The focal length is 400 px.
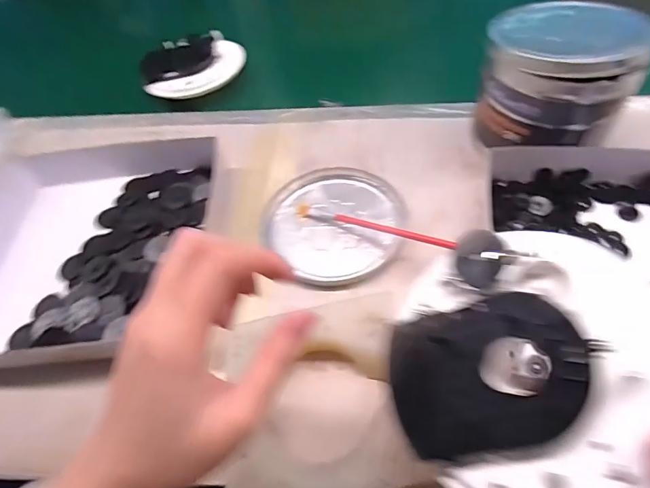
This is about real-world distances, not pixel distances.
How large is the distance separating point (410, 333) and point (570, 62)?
256mm

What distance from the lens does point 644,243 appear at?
1.025 ft

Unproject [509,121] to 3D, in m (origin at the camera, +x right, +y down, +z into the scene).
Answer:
(0.168, -0.111, 0.351)

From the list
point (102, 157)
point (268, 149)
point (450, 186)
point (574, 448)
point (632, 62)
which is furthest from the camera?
point (102, 157)

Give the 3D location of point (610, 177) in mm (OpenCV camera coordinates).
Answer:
(256, -59, 340)

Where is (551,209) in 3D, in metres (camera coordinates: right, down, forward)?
(0.200, -0.030, 0.337)

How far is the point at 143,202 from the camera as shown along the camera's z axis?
0.404 m

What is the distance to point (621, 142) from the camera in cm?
37.6

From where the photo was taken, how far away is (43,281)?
440 millimetres

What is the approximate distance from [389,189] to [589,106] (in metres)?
0.184

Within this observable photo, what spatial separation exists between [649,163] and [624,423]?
0.948 feet

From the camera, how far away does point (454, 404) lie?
17.7cm

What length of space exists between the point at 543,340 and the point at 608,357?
0.026 m

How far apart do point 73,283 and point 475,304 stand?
13.20 inches

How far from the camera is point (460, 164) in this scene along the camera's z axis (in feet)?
1.291

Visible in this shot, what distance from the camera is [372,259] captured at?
1.107 ft

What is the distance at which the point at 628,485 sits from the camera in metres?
0.141

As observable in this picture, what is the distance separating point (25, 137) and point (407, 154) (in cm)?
42.9

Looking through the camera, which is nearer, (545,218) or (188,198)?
(545,218)

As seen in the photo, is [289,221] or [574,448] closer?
[574,448]

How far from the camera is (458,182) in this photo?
0.382m

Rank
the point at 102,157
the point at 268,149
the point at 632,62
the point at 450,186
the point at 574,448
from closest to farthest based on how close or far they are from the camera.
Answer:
the point at 574,448 < the point at 632,62 < the point at 450,186 < the point at 268,149 < the point at 102,157

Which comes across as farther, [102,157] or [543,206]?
[102,157]
